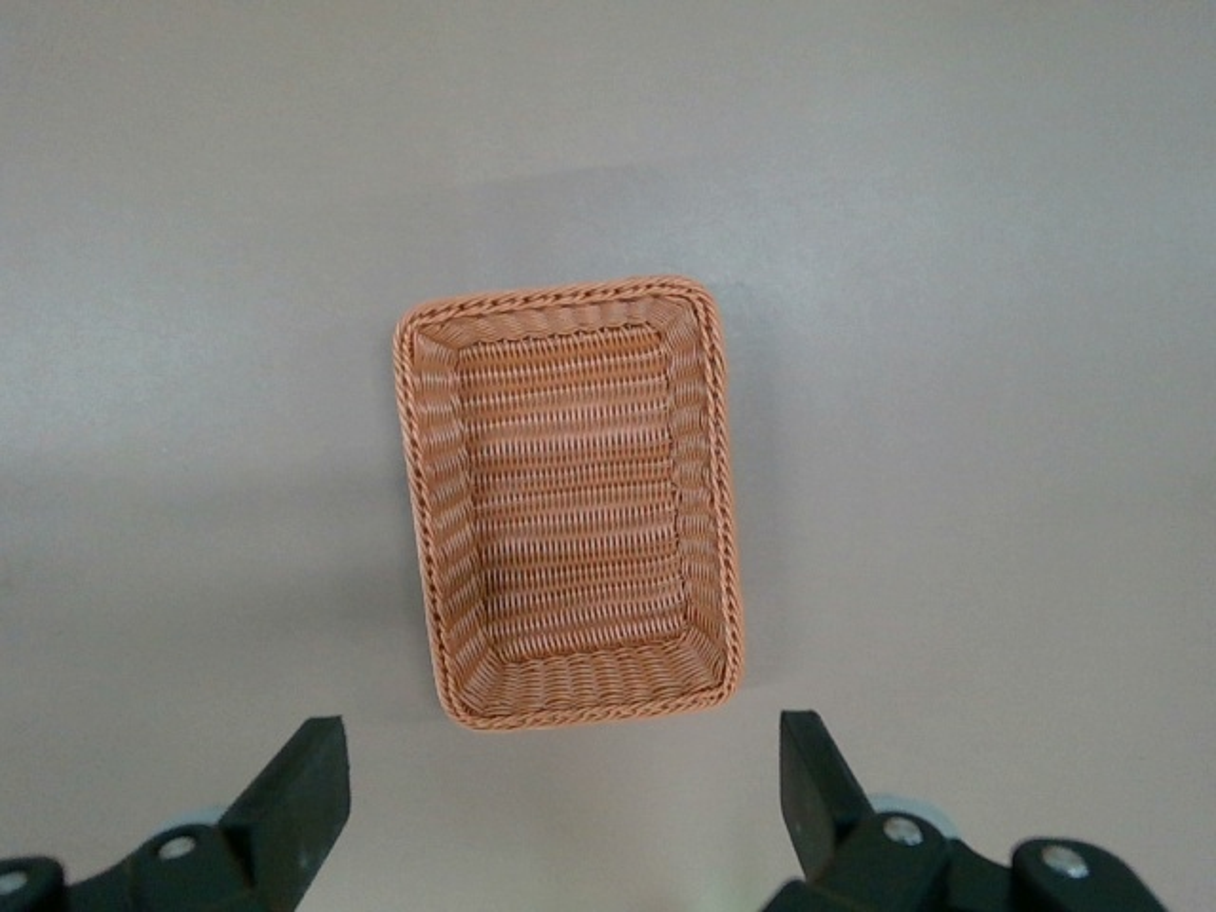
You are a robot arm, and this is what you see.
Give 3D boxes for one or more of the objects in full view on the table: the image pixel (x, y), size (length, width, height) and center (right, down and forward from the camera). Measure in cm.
brown wicker basket: [567, 447]; [34.2, 24.2, 6.1]; [-2.7, 4.2, 59.5] cm

